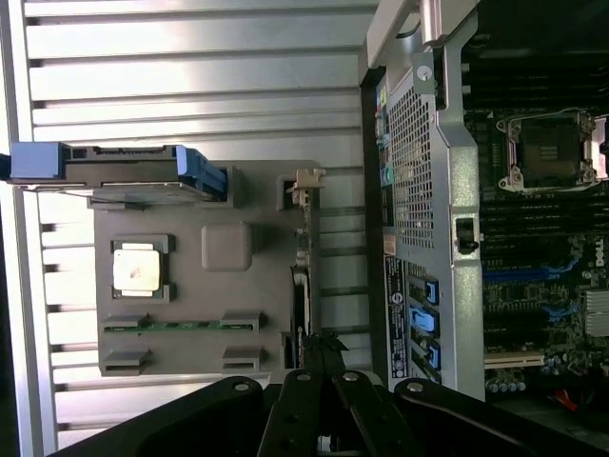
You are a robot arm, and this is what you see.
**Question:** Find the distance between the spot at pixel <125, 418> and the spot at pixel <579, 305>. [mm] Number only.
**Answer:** 464

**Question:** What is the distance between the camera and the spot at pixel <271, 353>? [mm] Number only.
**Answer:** 368

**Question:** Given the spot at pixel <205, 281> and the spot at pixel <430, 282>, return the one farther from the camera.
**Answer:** spot at pixel <205, 281>

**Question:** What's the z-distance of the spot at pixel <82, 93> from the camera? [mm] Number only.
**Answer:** 362

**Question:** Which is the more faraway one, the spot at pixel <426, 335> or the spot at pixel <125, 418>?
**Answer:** spot at pixel <125, 418>

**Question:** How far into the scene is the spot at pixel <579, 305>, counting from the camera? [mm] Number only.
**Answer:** 362

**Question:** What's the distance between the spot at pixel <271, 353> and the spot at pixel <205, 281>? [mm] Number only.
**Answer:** 97

